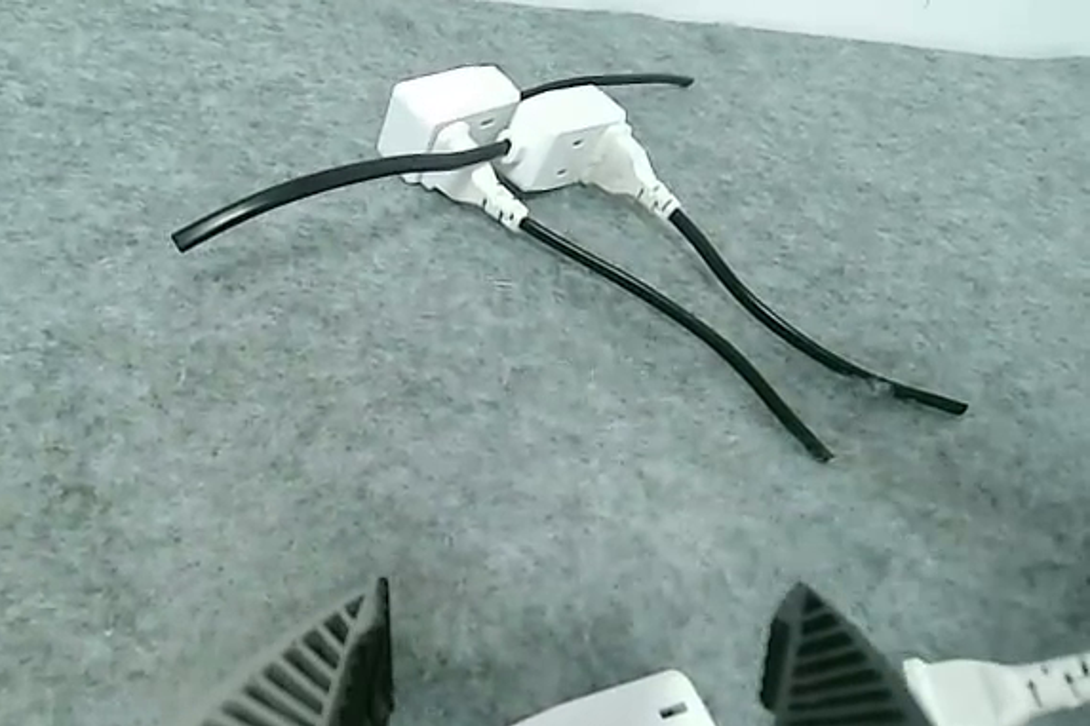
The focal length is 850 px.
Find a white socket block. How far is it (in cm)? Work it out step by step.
Pixel: (478, 95)
Edge pixels: (384, 118), (518, 99)
Apparent span = √((518 - 384)² + (118 - 99)²) = 135 px
Actual span ≈ 5.1 cm
Distance = focal length × actual span / apparent span = 850 × 5.1 / 135 = 32.1 cm
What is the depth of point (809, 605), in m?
0.119
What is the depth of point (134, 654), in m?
0.177
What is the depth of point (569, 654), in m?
0.204
